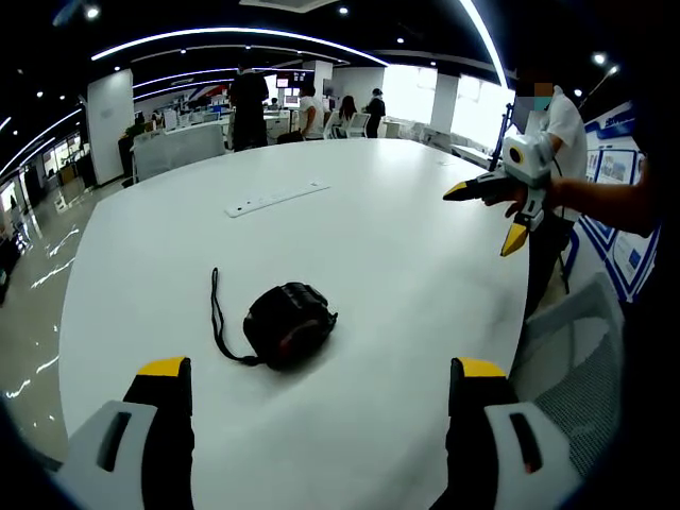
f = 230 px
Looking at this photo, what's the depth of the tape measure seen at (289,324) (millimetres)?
197 millimetres

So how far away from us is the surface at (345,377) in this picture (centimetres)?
23 centimetres

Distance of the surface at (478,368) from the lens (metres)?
0.08 metres

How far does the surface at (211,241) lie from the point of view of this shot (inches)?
16 inches

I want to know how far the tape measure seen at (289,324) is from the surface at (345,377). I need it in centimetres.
10 centimetres

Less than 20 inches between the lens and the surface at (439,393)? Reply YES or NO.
YES

